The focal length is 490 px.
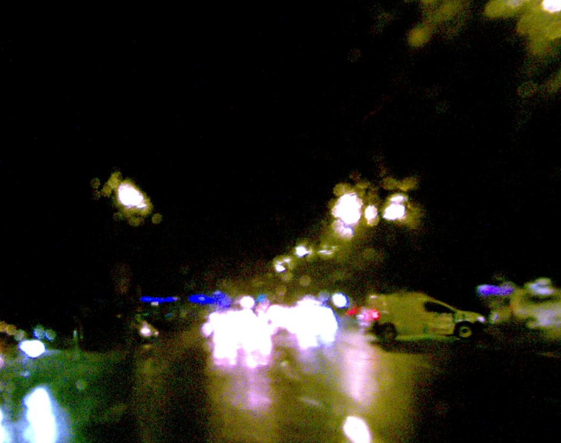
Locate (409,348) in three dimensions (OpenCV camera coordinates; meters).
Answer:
(4.99, 5.03, 20.56)

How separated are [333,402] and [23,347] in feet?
26.7

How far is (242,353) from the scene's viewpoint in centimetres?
1745

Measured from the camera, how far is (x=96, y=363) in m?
15.0

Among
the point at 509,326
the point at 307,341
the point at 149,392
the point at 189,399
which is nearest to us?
the point at 189,399

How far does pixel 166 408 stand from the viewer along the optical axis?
8.01 m

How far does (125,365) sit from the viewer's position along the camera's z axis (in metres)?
13.8

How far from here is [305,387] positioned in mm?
9828

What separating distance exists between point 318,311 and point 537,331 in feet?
90.3

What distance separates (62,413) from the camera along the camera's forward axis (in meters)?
7.61

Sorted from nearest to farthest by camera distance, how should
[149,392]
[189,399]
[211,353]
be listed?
[189,399], [149,392], [211,353]

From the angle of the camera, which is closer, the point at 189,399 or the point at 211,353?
the point at 189,399

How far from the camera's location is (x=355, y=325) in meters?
20.8

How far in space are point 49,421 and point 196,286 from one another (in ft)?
212

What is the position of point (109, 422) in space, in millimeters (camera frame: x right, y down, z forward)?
(-2628, 3085, 6980)

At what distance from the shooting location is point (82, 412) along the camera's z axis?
25.3ft

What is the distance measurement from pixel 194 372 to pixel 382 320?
10.2 metres

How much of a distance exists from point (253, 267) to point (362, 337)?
2595 cm

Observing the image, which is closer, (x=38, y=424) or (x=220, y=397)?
(x=38, y=424)

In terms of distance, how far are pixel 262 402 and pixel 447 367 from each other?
19.4 feet

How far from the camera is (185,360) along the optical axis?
15767mm

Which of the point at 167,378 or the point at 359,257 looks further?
the point at 359,257

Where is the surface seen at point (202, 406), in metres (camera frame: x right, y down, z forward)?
(-1.28, 3.14, 8.05)
